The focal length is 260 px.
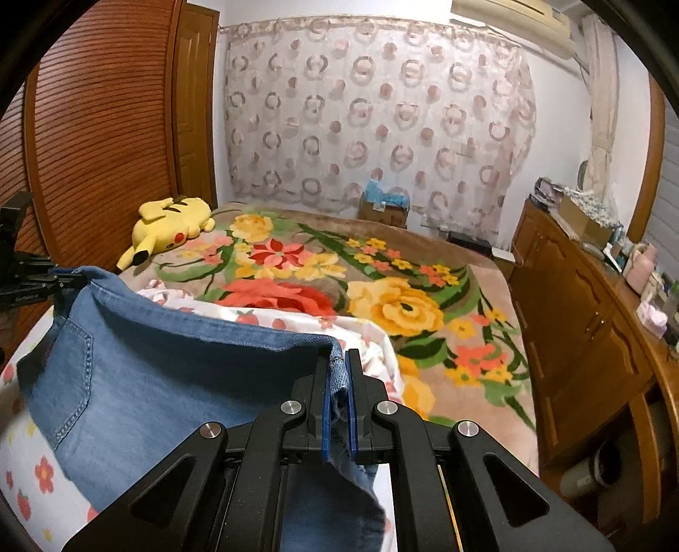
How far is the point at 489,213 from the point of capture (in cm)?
157.5

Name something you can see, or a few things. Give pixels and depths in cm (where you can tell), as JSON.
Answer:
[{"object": "floral blanket", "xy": [382, 276], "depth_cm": 96.5}, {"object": "yellow plush toy", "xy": [170, 225], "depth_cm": 88.2}, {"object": "wooden wardrobe", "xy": [93, 140]}, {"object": "pants", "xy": [149, 374]}, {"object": "cluttered wooden cabinet", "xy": [594, 319]}]

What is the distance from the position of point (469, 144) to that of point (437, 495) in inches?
73.01

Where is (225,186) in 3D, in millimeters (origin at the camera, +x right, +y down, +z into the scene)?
(-900, -859, 1950)

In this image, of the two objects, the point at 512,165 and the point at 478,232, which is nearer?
the point at 512,165

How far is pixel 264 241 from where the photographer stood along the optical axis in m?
1.069

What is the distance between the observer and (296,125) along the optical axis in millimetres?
1593

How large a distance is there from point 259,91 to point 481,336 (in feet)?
6.458

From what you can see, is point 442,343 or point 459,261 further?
point 459,261

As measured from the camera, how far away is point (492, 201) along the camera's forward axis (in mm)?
1522

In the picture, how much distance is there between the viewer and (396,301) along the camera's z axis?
85.7cm

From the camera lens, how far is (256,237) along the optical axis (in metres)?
1.080

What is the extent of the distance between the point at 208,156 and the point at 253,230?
3.672 feet

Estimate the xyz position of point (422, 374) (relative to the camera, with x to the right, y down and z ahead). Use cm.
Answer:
(21.6, 20.7, 63.1)

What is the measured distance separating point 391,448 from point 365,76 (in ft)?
6.192

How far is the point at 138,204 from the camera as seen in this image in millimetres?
858

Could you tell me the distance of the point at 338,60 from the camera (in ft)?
4.131

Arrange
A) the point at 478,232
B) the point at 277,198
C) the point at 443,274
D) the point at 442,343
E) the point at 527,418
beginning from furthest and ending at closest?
the point at 277,198, the point at 478,232, the point at 443,274, the point at 442,343, the point at 527,418
